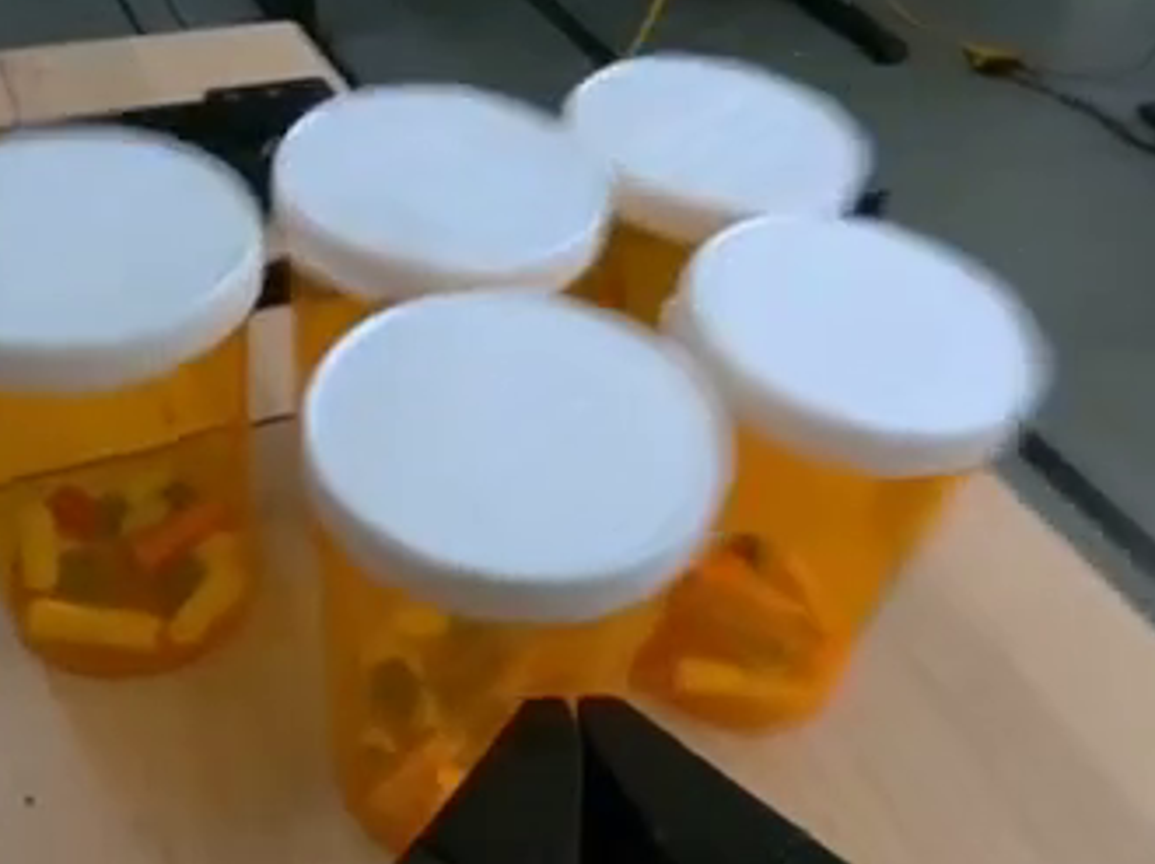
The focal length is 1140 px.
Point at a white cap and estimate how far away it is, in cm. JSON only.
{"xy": [516, 438], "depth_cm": 11.9}
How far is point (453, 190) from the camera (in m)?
0.15
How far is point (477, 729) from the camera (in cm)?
13.4
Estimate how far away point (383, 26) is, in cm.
243.7
